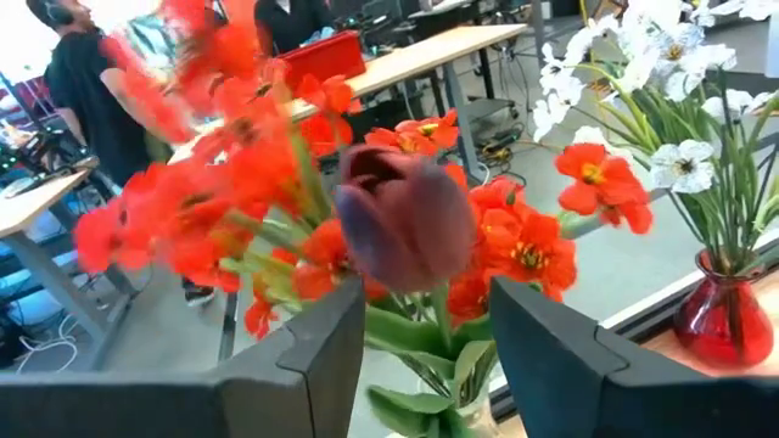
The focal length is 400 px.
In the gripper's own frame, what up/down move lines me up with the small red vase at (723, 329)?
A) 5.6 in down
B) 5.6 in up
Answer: A)
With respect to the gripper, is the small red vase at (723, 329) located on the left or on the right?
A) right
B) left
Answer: A)
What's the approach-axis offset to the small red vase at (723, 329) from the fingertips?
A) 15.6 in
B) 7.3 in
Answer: B)
